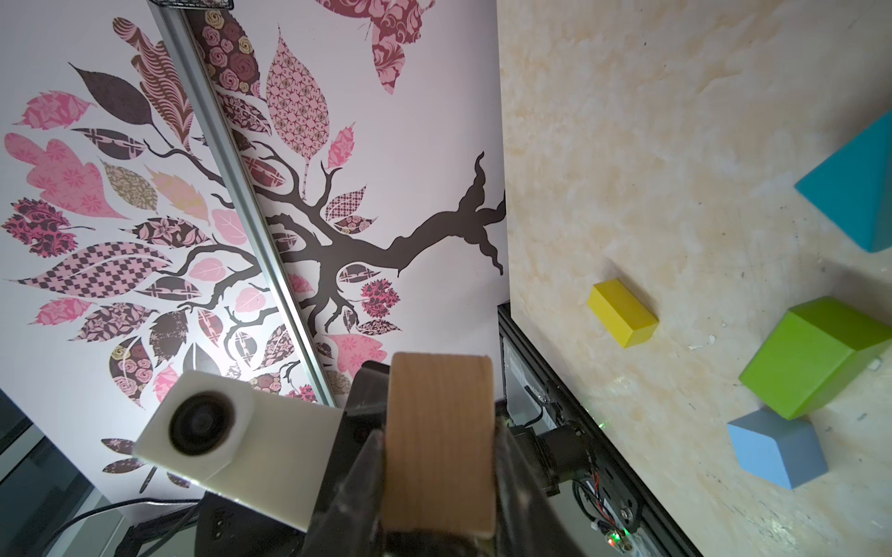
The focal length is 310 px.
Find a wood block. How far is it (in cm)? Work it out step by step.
Location: (441, 411)
Edges: (385, 442), (493, 447)
Span in the image = √((493 - 385)² + (447 - 442)²) = 108 px
Actual span ≈ 2.9 cm
Distance = focal length · actual span / span in the image = 310 · 2.9 / 108 = 8.3 cm
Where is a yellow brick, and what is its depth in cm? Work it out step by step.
Location: (614, 304)
Edges: (605, 326), (636, 298)
Span in the image = √((636 - 605)² + (326 - 298)²) = 42 px
Actual span ≈ 4.0 cm
Distance = focal length · actual span / span in the image = 310 · 4.0 / 42 = 29.5 cm
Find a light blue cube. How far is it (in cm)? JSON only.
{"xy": [778, 451], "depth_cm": 19.4}
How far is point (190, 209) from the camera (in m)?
0.524
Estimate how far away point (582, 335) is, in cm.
42.4
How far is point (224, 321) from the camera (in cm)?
60.7
